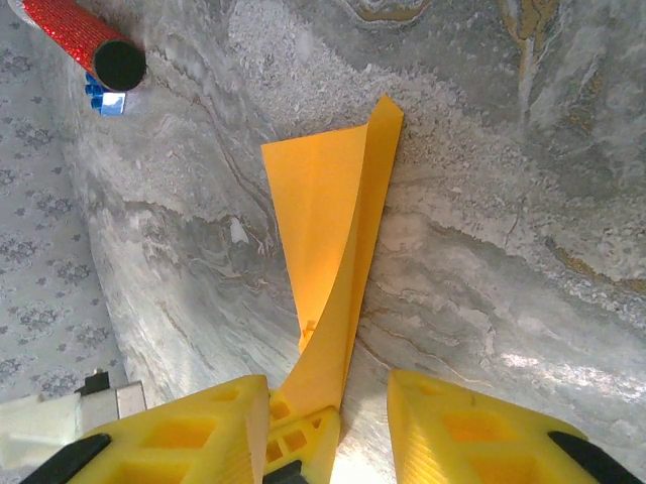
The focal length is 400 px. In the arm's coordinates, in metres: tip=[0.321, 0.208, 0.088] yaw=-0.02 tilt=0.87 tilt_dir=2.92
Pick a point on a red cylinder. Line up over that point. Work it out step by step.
Red cylinder: pixel (104, 52)
Spot straight below the gripper: (483, 301)
Gap right in the image ≈ -0.277 m
Gap up in the image ≈ 0.115 m
Image right, in the arm's axes = (cos(yaw), sin(yaw)) = (cos(-0.02), sin(-0.02)) = (1.000, -0.020)
Image up, in the arm's axes = (-sin(yaw), cos(yaw)) = (0.020, 1.000)
Move = gap right × image right + gap up × image up = -0.277 × (1.000, -0.020) + 0.115 × (0.020, 1.000) = (-0.275, 0.121) m
Target = tip + move = (0.321, 0.208) + (-0.275, 0.121) = (0.046, 0.329) m
Length of the move = √((-0.275)² + 0.121²) = 0.300 m
Already lined up (within 0.02 m)? 0.300 ≥ 0.02, so no
